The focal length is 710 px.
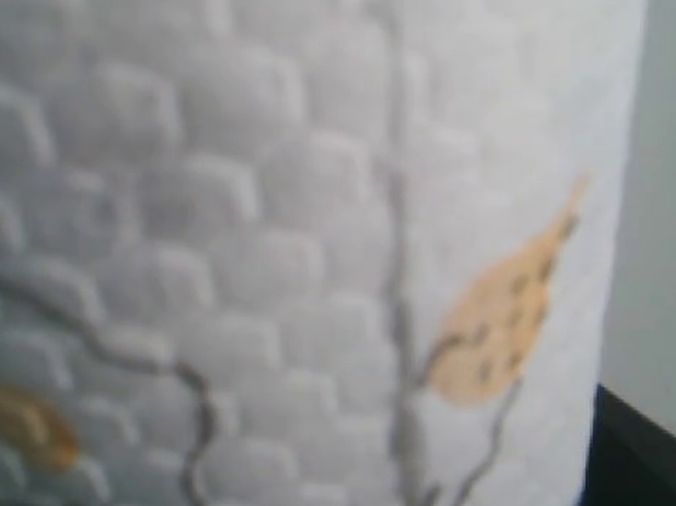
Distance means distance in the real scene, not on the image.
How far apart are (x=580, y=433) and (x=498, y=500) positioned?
1.3cm

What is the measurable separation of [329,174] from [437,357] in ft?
0.064

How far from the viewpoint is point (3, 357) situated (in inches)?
2.19

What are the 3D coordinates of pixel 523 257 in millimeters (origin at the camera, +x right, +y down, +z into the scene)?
(16, 0, 61)

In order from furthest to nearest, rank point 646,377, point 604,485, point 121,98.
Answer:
point 646,377
point 604,485
point 121,98

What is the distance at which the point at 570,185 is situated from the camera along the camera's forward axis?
6.2cm

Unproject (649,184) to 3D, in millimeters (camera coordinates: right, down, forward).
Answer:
(158, -36, 374)

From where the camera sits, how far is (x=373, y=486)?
0.064 metres

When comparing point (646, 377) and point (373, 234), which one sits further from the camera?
point (646, 377)

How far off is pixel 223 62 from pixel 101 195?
0.013m

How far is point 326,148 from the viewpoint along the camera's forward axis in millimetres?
50

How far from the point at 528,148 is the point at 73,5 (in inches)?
1.41

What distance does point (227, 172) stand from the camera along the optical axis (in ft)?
0.162

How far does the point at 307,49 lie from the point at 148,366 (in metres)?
0.027

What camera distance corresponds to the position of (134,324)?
0.054 metres

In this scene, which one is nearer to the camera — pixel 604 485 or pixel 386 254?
pixel 386 254

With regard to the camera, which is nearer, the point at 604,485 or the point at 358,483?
the point at 358,483

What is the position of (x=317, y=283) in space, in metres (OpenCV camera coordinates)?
(-0.002, 0.002, 0.054)

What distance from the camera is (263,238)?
5.2cm

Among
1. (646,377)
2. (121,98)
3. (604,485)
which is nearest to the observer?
(121,98)

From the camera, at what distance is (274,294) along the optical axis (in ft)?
0.177

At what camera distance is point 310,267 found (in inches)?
2.11
